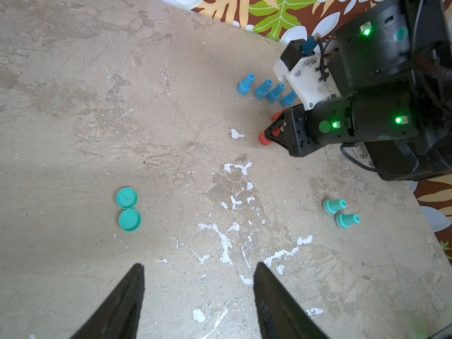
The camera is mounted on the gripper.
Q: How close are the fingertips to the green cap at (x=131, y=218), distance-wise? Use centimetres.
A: The straight-line distance between the gripper tips and the green cap at (x=131, y=218) is 17.0 centimetres.
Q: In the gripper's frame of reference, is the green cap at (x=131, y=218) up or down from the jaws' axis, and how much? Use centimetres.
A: The up/down move of the end effector in its own frame that lines it up with the green cap at (x=131, y=218) is 7.5 centimetres down.
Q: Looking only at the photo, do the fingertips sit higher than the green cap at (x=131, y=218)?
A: No.
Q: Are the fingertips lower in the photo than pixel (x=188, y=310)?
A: No.
